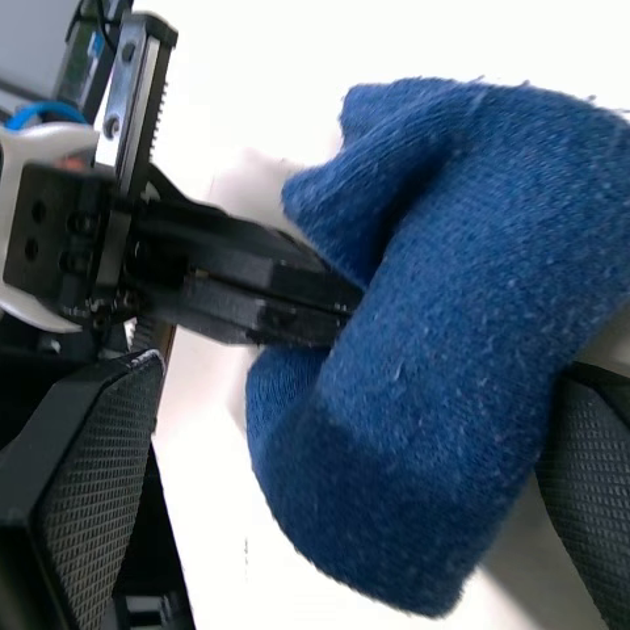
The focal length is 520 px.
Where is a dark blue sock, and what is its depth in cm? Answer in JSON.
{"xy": [496, 215], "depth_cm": 7.4}
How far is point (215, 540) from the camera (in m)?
0.19
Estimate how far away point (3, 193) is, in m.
0.12
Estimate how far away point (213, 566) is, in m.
0.19
